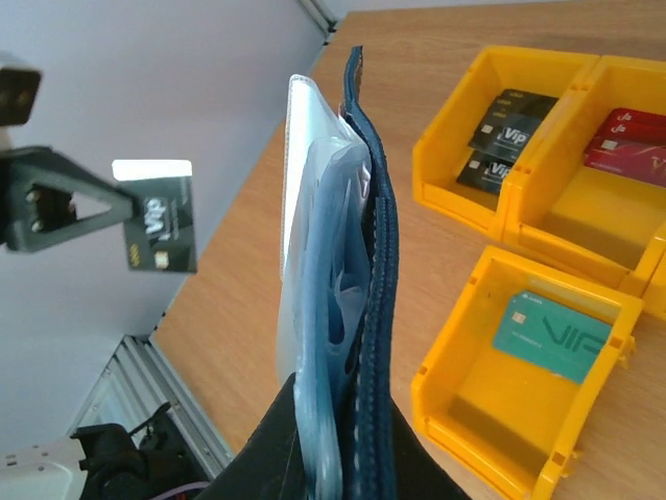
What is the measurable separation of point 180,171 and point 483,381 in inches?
12.80

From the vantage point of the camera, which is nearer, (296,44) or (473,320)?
(473,320)

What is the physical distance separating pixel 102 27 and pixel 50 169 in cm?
44.0

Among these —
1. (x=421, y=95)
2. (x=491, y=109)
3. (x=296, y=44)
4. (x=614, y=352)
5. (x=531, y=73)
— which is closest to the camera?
(x=614, y=352)

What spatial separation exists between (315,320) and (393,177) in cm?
49.4

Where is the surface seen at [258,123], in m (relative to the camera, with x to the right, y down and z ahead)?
(-0.148, -0.250, 0.807)

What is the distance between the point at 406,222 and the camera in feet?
1.677

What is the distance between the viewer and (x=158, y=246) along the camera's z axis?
0.302m

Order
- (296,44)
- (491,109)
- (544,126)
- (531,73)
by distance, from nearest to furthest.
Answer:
(544,126), (531,73), (491,109), (296,44)

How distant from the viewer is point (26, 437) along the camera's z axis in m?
0.733

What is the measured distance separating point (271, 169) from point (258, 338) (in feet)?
0.970

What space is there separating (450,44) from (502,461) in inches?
20.70

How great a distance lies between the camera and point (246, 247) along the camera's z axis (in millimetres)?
676

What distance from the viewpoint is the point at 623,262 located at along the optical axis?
357mm

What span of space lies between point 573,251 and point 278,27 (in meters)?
0.664

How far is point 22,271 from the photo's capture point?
629mm

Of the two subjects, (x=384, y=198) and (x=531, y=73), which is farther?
(x=531, y=73)

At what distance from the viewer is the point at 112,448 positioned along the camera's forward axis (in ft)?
1.576

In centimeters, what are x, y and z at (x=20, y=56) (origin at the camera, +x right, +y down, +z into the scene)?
(-42.1, -26.0, 54.3)

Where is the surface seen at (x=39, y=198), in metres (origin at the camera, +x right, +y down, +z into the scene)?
(-0.200, -0.035, 0.275)

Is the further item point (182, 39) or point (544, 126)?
point (182, 39)

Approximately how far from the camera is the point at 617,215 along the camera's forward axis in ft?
1.226

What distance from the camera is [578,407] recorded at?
10.96 inches
